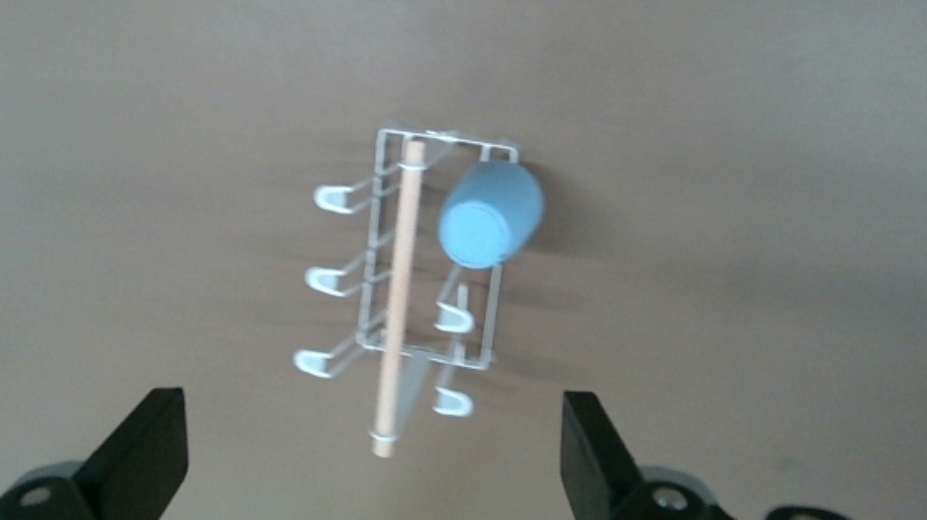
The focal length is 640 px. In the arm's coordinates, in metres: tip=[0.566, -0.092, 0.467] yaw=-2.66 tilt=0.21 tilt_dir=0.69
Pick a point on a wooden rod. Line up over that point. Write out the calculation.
Wooden rod: at (384, 431)
Going straight down, the gripper lands at: (485, 218)
Gap right in the image ~ -0.078 m
Gap up in the image ~ -0.168 m
Image right, in the arm's axes = (cos(yaw), sin(yaw)) = (cos(-2.66), sin(-2.66)) = (-0.886, -0.463)
Image up, in the arm's axes = (-sin(yaw), cos(yaw)) = (0.463, -0.886)
Move = gap right * image right + gap up * image up = -0.078 * (-0.886, -0.463) + (-0.168) * (0.463, -0.886) = (-0.009, 0.185) m
New position = tip + move = (0.566, -0.092) + (-0.009, 0.185) = (0.557, 0.093) m
Length of the move = sqrt((-0.009)**2 + 0.185**2) = 0.185 m
Lined up before the move (within 0.02 m)? 0.185 >= 0.02, so no
